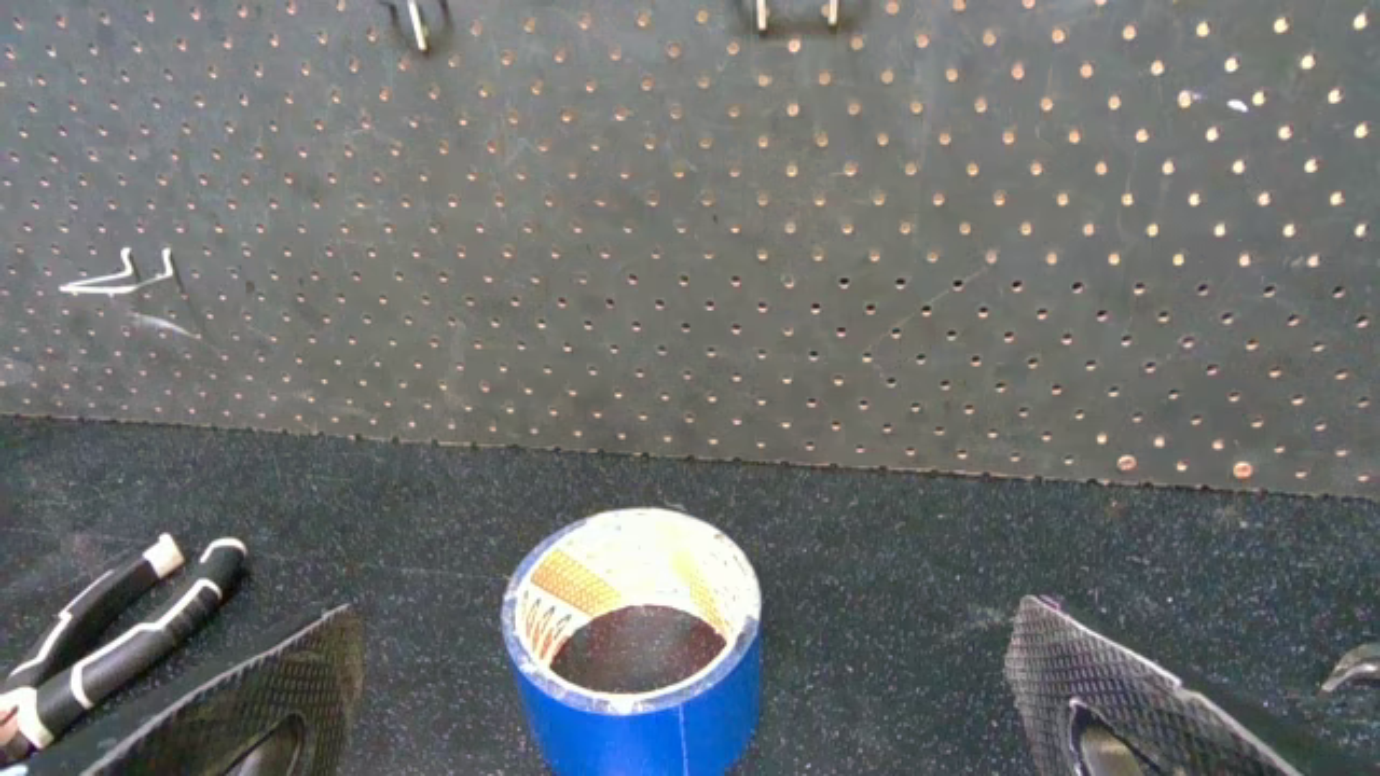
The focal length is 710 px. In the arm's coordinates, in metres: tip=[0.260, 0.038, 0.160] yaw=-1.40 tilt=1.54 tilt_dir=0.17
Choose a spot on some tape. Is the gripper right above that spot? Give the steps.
Tape: at (637, 645)
Where the gripper would land: below the image
Error right in the image ≈ -0.030 m
Error up in the image ≈ 0.126 m
Image right, in the arm's axes = (cos(yaw), sin(yaw)) = (cos(-1.40), sin(-1.40)) = (0.170, -0.985)
Image up, in the arm's axes = (-sin(yaw), cos(yaw)) = (0.985, 0.170)
Move = error right * image right + error up * image up = -0.030 * (0.170, -0.985) + 0.126 * (0.985, 0.170) = (0.119, 0.051) m
Target = tip + move = (0.260, 0.038) + (0.119, 0.051) = (0.379, 0.089) m
Length of the move = sqrt(0.119^2 + 0.051^2) = 0.129 m
Lined up (within 0.02 m)? 0.129 >= 0.02, so no
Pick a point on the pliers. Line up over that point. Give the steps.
Pliers: at (108, 615)
Where the gripper would land: below the image
Error right in the image ≈ -0.265 m
Error up in the image ≈ 0.144 m
Image right, in the arm's axes = (cos(yaw), sin(yaw)) = (cos(-1.40), sin(-1.40)) = (0.170, -0.985)
Image up, in the arm's axes = (-sin(yaw), cos(yaw)) = (0.985, 0.170)
Move = error right * image right + error up * image up = -0.265 * (0.170, -0.985) + 0.144 * (0.985, 0.170) = (0.097, 0.286) m
Target = tip + move = (0.260, 0.038) + (0.097, 0.286) = (0.357, 0.324) m
Length of the move = sqrt(0.097^2 + 0.286^2) = 0.302 m
Lined up before moving (within 0.02 m)? 0.302 >= 0.02, so no
